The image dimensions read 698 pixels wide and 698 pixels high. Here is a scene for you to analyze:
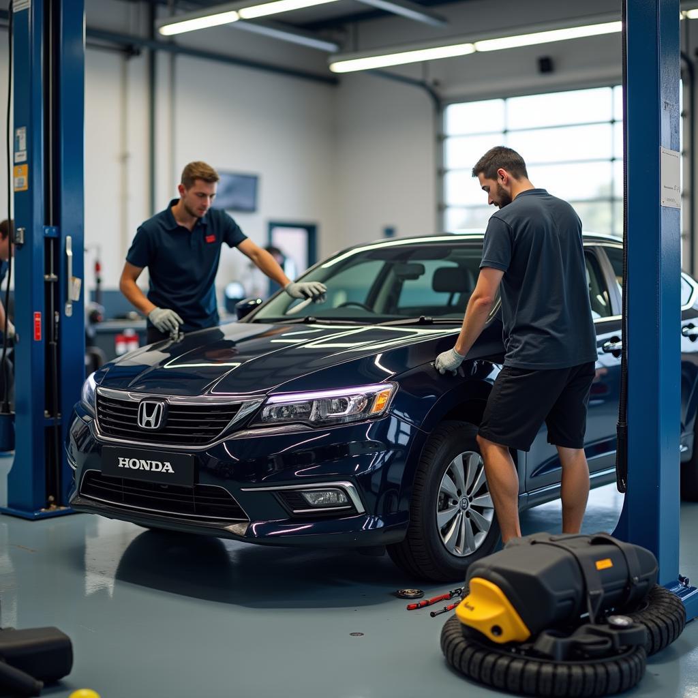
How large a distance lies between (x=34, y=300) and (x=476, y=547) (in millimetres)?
2535

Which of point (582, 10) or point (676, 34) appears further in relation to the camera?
point (582, 10)

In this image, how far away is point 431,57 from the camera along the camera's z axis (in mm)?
12594

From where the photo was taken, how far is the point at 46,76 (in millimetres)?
5023

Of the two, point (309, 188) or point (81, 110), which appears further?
point (309, 188)

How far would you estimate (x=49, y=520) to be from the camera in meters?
4.90

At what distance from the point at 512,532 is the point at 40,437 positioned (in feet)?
8.41

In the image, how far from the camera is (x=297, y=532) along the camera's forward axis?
3332 millimetres

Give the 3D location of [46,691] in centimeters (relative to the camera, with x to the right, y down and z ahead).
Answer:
(-82, 93, 273)

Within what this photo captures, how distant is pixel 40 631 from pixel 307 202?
46.7 ft

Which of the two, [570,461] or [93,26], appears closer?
[570,461]

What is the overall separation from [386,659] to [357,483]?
0.60 m

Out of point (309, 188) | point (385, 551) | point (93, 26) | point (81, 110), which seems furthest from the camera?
point (309, 188)

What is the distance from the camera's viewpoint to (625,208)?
3.22 meters

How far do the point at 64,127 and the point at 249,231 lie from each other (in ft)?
34.2

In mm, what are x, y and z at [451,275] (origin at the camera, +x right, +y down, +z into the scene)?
(454, -324, 4441)

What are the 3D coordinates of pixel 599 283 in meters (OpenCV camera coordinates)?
(1.15, -0.30, 4.62)

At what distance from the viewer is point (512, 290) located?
3.56m

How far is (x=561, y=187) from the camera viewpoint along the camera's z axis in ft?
48.8

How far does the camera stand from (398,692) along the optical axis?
271cm

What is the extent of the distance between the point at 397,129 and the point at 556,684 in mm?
14628

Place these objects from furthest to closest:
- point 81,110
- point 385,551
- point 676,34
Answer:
1. point 81,110
2. point 385,551
3. point 676,34

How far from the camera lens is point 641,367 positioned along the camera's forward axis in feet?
10.5
